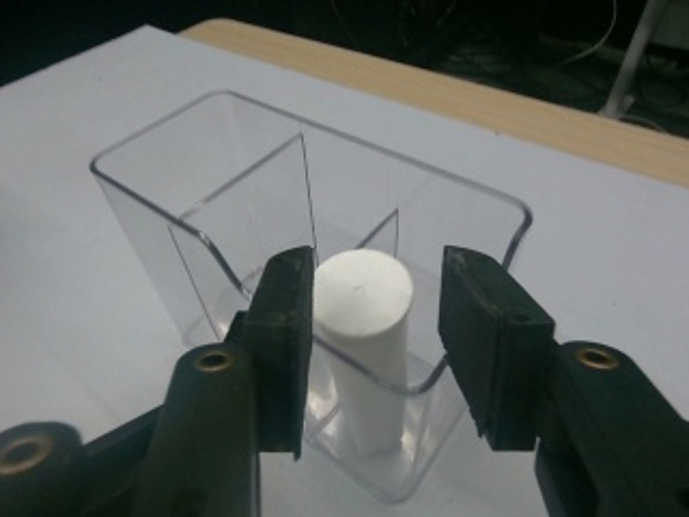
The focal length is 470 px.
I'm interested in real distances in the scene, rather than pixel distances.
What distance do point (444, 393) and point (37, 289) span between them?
0.778ft

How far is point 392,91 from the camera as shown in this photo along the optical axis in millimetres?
418

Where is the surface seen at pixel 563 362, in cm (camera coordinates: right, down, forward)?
(3.2, 1.5, 6.8)

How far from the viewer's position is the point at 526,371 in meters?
0.074

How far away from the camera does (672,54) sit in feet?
5.048

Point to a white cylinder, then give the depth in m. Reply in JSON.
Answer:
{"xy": [364, 313], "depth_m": 0.102}

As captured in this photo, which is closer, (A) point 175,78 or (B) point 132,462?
(B) point 132,462

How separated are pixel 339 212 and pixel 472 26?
1907 millimetres

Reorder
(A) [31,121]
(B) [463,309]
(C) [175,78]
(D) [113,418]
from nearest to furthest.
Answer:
(B) [463,309] → (D) [113,418] → (A) [31,121] → (C) [175,78]

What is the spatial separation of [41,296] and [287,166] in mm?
171

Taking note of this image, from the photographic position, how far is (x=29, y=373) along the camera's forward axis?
0.213 m

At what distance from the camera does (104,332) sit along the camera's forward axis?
22.7cm

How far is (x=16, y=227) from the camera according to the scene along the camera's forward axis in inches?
11.18

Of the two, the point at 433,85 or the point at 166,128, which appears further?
the point at 433,85

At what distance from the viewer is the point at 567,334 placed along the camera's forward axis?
0.702 feet

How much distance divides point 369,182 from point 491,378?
0.096 m

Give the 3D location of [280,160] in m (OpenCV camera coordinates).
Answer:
(-0.022, -0.034, 0.160)

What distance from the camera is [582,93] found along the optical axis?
1.532 m
